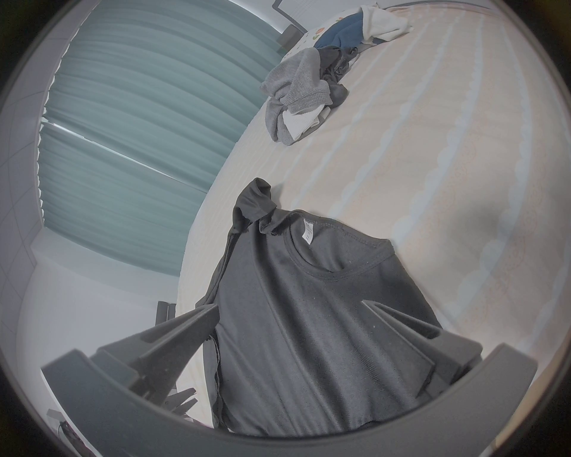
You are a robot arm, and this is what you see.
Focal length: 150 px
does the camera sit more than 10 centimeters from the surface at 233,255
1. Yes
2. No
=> 1.
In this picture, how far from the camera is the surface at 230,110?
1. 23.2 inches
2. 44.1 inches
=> 2.
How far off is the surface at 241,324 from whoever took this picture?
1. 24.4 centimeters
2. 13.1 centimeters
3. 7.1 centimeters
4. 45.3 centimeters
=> 1.
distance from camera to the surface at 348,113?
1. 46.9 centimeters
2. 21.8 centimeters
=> 2.
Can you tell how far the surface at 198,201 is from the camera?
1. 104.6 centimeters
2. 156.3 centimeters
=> 2.
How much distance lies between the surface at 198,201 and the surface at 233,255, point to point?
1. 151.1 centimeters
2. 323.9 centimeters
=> 1.
